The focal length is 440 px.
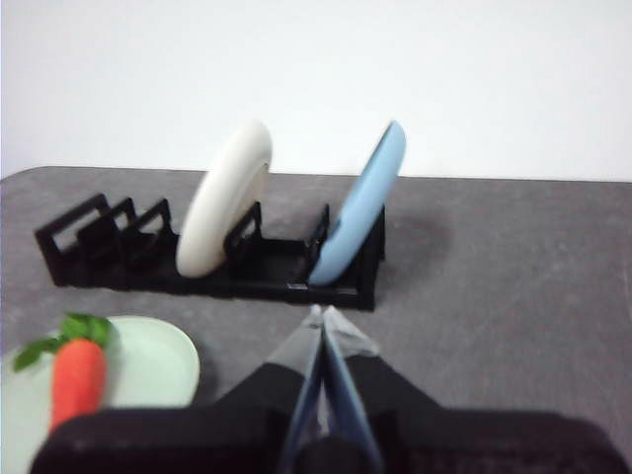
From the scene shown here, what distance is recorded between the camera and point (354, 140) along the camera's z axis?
0.79 m

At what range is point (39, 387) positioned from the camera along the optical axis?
408 millimetres

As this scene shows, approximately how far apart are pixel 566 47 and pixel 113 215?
0.67 m

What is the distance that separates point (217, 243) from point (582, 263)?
0.42 metres

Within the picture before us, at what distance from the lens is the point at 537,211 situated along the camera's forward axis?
64.1 centimetres

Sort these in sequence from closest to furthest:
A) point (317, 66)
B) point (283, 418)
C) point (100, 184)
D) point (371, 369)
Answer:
1. point (283, 418)
2. point (371, 369)
3. point (317, 66)
4. point (100, 184)

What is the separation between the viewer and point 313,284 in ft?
1.57

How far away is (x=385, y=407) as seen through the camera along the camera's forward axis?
3.13 inches

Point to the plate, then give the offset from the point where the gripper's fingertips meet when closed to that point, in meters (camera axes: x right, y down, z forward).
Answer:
(149, 366), offset (-0.162, 0.097, 0.284)

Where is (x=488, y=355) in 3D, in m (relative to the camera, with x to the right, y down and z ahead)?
(0.149, 0.108, 0.405)

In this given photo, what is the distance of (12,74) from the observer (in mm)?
881

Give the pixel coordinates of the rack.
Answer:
(259, 267)

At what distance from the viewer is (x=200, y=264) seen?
0.47m

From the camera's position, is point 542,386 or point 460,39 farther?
point 460,39

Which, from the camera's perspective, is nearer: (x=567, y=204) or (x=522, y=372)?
(x=522, y=372)

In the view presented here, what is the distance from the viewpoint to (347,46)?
2.372ft

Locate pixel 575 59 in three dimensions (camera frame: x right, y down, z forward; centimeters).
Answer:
(37.0, -25.9, 65.8)

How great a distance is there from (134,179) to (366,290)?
1.966 feet

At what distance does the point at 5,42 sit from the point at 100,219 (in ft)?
1.91
